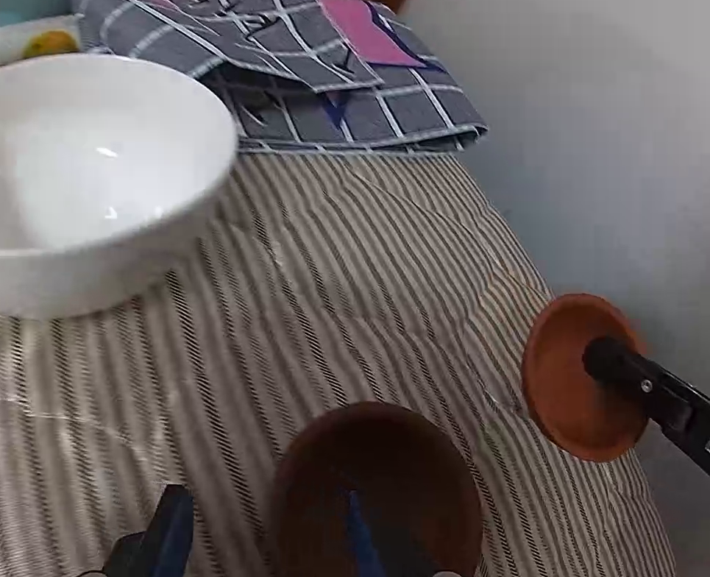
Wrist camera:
At what distance from the camera does the white bowl seen at column 66, row 181 appear (m)?
Answer: approx. 0.155 m
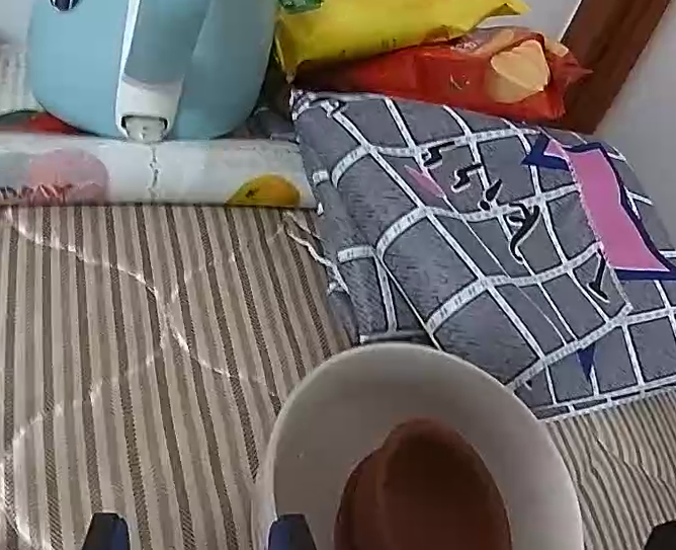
At what distance from the camera does the white bowl seen at column 421, row 401 appear (m)?
Answer: approx. 0.231 m
